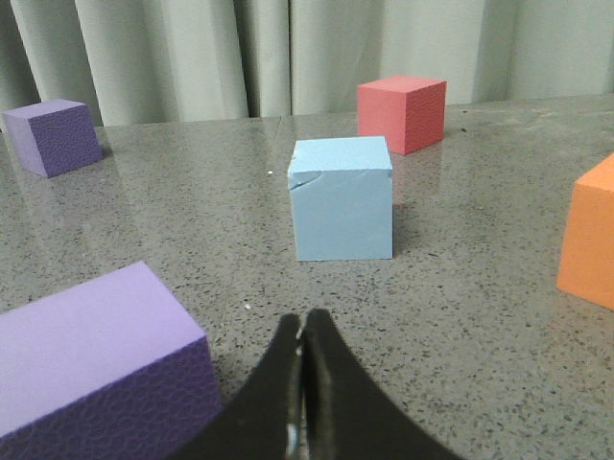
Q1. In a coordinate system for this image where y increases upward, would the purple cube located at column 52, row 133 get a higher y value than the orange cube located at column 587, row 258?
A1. yes

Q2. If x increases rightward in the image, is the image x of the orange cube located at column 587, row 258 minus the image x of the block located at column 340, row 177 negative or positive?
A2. positive

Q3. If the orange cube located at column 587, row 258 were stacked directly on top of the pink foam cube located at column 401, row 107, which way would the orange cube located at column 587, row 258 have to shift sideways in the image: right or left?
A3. left

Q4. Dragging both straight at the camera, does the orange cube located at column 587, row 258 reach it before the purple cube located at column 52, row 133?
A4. yes

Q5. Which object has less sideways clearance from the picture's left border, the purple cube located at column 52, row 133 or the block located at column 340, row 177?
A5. the purple cube

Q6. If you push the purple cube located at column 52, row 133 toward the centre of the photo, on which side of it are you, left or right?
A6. left

